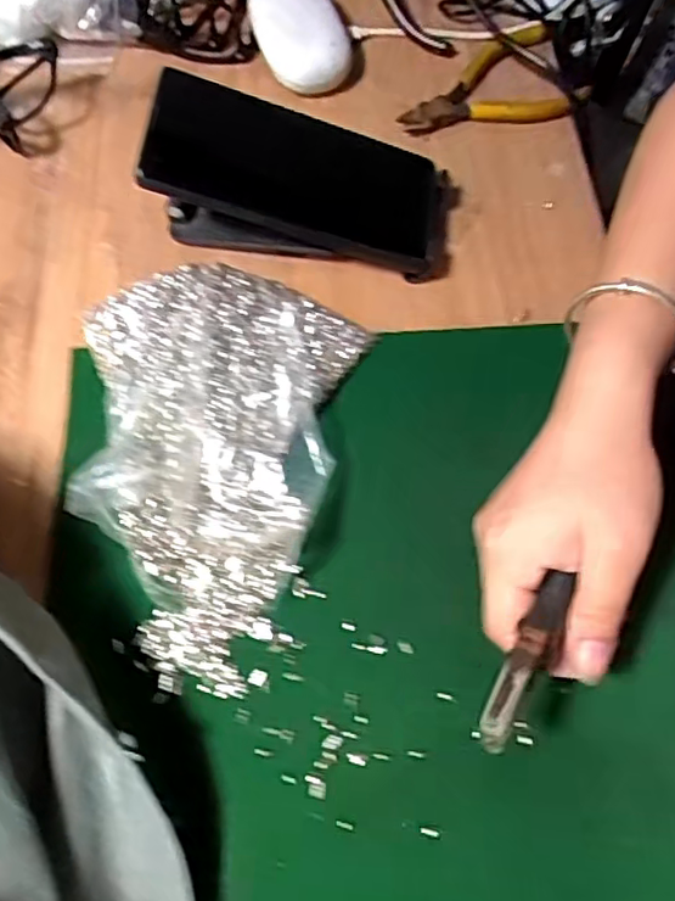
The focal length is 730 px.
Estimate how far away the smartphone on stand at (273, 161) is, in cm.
41.6
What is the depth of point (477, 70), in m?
0.464
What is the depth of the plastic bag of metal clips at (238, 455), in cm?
35.9
